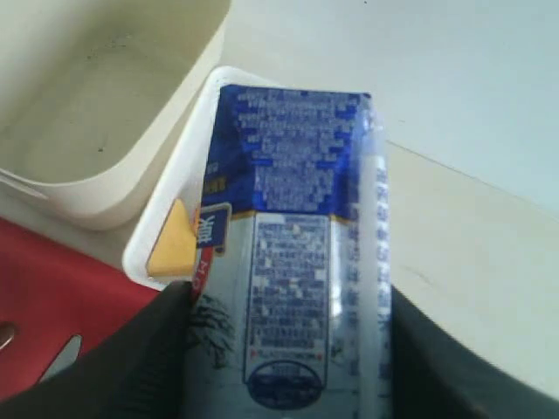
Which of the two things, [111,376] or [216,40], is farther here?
[216,40]

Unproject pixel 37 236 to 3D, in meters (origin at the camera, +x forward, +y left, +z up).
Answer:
(0.397, 0.220, -0.041)

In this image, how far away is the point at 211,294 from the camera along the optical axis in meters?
0.095

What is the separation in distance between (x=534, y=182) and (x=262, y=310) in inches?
18.88

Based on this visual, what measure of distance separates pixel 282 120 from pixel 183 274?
313 millimetres

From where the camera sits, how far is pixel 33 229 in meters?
0.404

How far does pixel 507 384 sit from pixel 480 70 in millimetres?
360

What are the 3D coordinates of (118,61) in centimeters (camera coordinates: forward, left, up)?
(48.7, 17.9, 14.6)

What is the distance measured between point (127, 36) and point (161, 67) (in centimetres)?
5.3

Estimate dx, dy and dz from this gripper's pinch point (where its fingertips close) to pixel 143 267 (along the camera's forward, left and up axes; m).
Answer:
(0.254, 0.118, -0.032)

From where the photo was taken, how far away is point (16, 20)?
38.4cm

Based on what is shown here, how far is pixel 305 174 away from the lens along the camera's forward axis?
0.325ft

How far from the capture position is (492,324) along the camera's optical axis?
0.456 meters

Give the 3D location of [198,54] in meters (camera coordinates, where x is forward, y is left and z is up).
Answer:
(0.478, 0.088, 0.152)

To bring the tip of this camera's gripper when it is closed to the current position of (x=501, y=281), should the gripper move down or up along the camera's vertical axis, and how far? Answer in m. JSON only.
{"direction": "down", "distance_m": 0.065}

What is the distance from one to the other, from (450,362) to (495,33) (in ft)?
1.093

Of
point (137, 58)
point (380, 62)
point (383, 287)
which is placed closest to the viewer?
point (383, 287)

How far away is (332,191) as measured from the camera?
0.098 metres

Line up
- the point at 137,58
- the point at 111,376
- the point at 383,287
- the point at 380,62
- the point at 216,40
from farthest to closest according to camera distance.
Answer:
1. the point at 137,58
2. the point at 380,62
3. the point at 216,40
4. the point at 383,287
5. the point at 111,376

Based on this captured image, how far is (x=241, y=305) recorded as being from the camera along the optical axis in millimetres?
91

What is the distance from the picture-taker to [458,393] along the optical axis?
0.068 metres

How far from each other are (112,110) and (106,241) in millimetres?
143

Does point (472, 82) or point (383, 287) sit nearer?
point (383, 287)

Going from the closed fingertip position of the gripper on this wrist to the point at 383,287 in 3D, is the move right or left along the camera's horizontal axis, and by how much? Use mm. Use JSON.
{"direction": "right", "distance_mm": 21}

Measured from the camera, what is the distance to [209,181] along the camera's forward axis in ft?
0.345

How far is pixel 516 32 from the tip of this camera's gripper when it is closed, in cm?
31.7

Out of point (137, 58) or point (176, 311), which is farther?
point (137, 58)
